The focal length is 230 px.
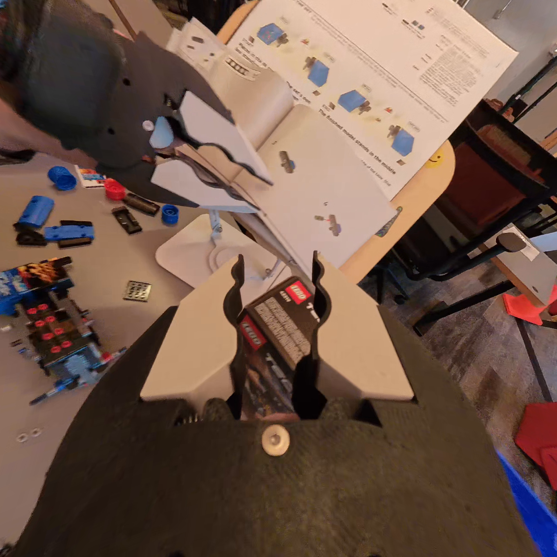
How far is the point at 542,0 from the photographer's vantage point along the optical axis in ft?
13.539

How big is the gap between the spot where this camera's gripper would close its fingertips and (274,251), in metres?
0.142

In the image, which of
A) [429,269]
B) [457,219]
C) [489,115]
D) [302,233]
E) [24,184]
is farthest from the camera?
[429,269]

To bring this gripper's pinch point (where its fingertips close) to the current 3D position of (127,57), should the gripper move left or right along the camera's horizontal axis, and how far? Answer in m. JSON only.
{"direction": "left", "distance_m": 0.089}

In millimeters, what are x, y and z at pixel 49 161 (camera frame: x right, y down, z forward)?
(-408, -209, 417)

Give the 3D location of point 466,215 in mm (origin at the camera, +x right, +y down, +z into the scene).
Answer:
(797, -268, 991)

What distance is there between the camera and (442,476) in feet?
0.146

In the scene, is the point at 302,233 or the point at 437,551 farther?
the point at 302,233

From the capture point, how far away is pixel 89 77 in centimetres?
8.1

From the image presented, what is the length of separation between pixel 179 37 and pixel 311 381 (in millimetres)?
424

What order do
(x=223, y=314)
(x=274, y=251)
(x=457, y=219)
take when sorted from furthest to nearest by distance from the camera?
(x=457, y=219), (x=274, y=251), (x=223, y=314)

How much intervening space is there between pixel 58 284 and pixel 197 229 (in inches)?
9.37

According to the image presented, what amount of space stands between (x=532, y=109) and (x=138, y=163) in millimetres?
6563

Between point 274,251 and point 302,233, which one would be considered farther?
point 274,251

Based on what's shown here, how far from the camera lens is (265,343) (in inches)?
8.00

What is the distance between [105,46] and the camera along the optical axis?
0.080 metres

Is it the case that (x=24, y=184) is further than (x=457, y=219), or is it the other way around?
(x=457, y=219)

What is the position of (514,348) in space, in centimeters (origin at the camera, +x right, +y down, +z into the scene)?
(206.9, 61.7, 205.1)

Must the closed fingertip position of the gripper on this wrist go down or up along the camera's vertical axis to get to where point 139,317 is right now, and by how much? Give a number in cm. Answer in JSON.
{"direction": "down", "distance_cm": 7.2}

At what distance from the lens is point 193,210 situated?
492mm

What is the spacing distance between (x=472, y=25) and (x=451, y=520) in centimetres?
51.3

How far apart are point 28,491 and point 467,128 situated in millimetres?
1326

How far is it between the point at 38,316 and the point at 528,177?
119.1cm

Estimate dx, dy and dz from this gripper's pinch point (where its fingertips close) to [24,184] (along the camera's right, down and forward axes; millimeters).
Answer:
(-410, -138, 225)

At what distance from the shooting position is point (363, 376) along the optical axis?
0.067 meters

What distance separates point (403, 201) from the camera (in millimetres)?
281

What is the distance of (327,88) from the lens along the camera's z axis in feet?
0.927
